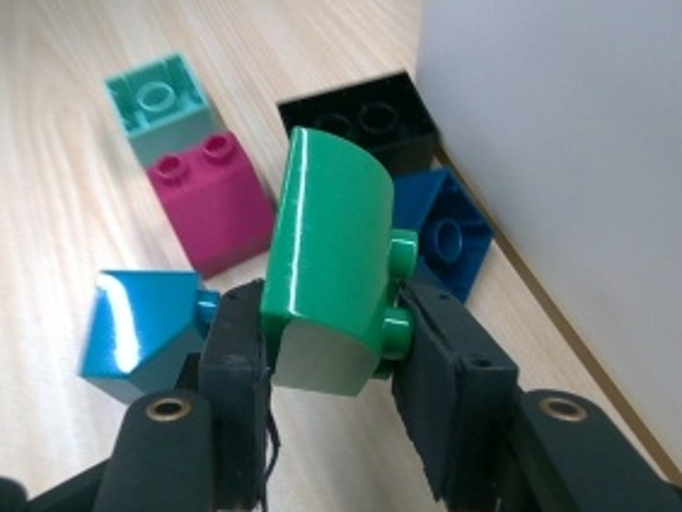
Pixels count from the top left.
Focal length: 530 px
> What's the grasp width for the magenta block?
About 1.2 in.
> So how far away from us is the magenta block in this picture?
About 6.5 in.
